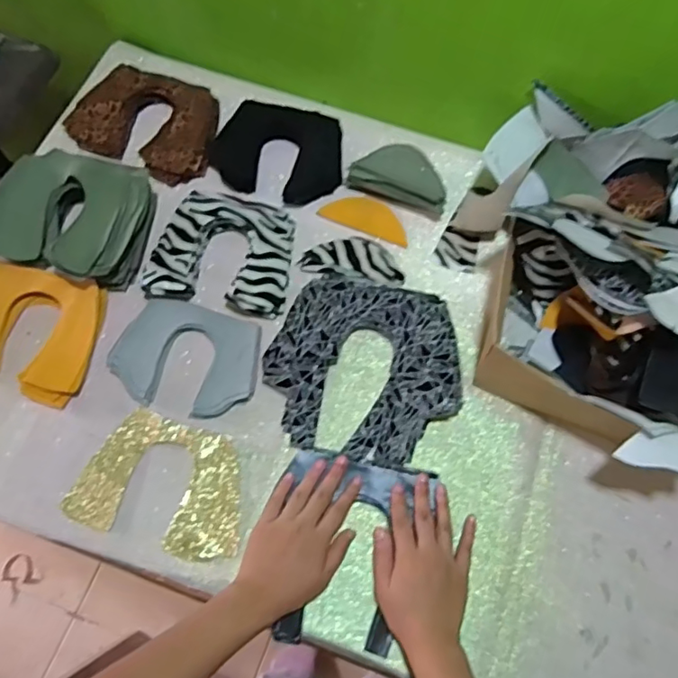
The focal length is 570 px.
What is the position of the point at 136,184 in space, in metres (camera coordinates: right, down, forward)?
(-0.225, -0.172, 0.657)

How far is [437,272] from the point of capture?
0.663 m

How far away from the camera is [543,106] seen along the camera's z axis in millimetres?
620

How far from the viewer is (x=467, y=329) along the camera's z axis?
636mm

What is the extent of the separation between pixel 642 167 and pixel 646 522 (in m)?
0.356

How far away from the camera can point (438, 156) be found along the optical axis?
0.737 meters

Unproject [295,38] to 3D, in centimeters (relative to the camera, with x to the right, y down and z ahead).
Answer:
(-5.1, -36.1, 70.3)

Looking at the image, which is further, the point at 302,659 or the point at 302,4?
the point at 302,659

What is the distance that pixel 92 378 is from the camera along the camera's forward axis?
62.3cm

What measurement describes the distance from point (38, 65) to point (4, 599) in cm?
102.4

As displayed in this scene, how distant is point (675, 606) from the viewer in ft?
1.685

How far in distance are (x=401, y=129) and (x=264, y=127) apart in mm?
175

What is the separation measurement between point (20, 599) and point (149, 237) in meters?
0.931

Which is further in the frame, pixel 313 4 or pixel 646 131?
pixel 313 4

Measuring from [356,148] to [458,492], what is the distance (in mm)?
438

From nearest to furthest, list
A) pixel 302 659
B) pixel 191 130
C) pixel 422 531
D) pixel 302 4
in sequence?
pixel 422 531 < pixel 302 4 < pixel 191 130 < pixel 302 659

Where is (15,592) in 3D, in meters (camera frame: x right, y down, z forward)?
(-0.665, 0.523, 1.200)

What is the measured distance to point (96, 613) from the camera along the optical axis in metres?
1.197

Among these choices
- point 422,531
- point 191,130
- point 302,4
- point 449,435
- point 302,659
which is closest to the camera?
point 422,531

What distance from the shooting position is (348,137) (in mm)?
728

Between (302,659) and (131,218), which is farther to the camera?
(302,659)

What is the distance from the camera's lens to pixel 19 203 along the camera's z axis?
651 mm

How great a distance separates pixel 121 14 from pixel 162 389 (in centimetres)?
52.8
